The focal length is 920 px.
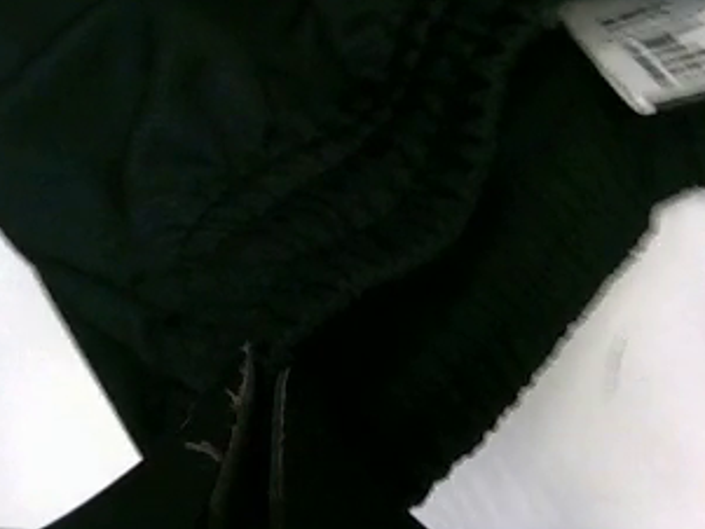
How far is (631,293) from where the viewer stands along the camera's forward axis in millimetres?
237

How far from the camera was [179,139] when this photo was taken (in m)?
0.210

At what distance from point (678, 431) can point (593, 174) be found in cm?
7.8

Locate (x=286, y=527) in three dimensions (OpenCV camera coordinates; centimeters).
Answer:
(-0.6, 2.3, 8.1)

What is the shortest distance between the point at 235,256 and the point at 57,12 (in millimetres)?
74

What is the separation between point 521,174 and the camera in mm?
209

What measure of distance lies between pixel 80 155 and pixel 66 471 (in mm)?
88

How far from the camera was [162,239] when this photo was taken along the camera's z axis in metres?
0.205

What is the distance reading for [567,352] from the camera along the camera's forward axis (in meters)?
0.240

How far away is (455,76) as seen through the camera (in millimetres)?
193

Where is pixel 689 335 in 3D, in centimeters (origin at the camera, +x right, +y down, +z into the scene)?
(8.6, 1.8, 24.0)

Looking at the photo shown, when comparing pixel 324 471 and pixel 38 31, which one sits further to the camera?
pixel 38 31

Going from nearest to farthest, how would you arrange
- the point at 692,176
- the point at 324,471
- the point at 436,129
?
the point at 324,471 < the point at 436,129 < the point at 692,176

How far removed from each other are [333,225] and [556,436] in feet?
0.309

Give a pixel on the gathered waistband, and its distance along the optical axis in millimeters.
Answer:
(333, 207), 194 millimeters

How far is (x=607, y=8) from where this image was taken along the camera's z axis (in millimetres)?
209

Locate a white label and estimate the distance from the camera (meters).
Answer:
[671,40], 0.203 meters

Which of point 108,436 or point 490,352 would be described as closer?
point 490,352

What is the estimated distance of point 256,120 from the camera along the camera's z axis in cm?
20.8
